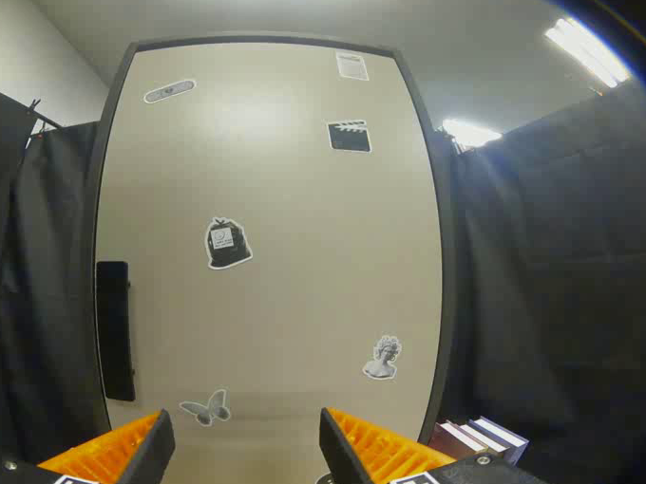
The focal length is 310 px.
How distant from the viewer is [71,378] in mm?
583

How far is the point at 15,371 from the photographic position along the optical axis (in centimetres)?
51.9

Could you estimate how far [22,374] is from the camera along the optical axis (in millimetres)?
526

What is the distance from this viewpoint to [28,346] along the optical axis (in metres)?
0.563

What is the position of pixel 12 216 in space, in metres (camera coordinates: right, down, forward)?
(-0.999, -0.152, 0.646)

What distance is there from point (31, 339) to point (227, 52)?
0.989 meters

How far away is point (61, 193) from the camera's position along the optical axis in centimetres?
70.9

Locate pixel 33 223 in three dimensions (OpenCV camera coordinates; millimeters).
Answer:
(-884, -111, 664)

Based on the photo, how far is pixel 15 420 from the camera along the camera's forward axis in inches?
17.99

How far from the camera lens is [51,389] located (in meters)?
0.547

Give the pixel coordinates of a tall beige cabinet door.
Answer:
[270,308]

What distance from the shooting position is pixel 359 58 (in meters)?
0.326
